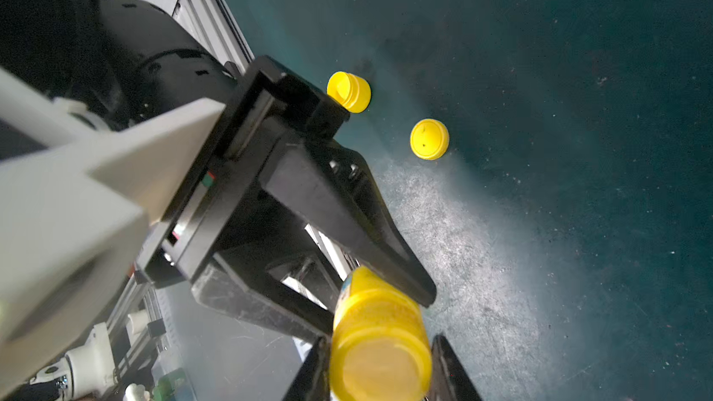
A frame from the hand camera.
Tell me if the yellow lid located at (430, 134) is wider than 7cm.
Nope.
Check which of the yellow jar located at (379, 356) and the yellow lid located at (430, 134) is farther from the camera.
The yellow lid.
